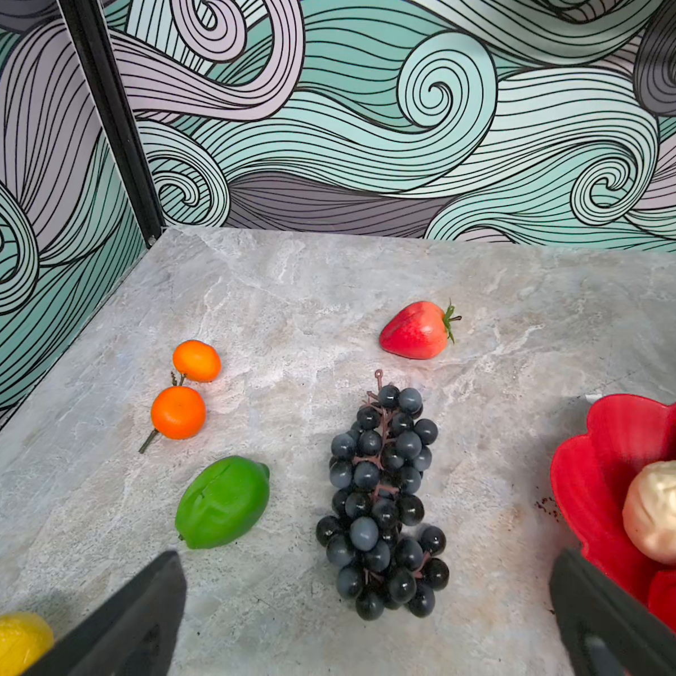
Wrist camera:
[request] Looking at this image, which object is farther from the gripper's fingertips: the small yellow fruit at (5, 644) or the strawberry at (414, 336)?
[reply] The strawberry.
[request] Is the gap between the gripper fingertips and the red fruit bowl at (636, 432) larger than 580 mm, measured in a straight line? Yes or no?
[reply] No.
